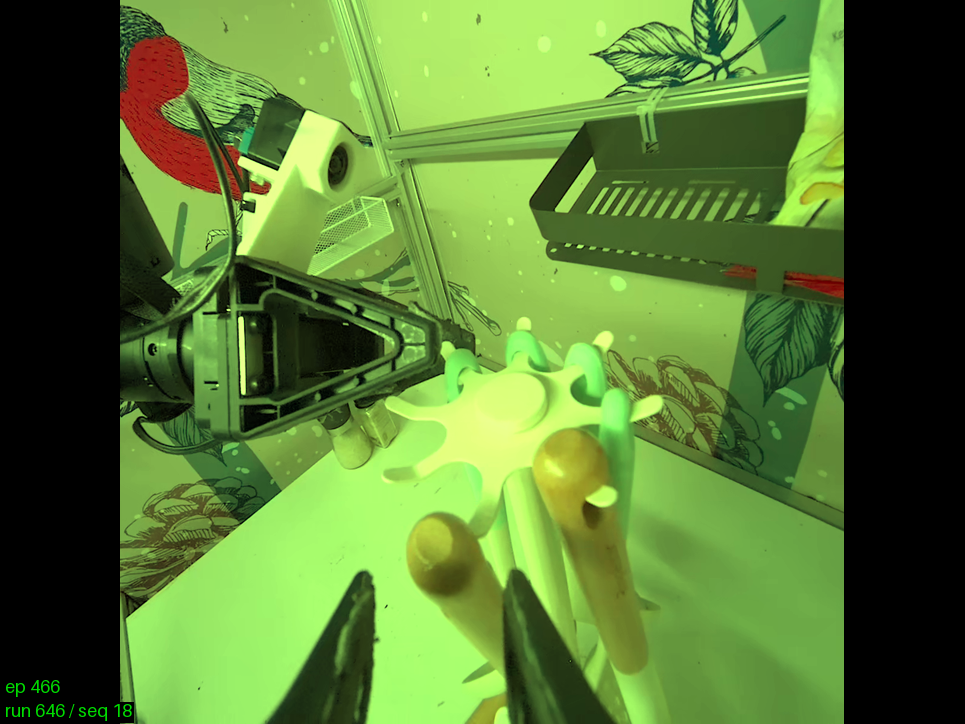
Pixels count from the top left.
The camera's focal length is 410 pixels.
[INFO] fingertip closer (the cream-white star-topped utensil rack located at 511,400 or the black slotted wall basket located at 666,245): The cream-white star-topped utensil rack
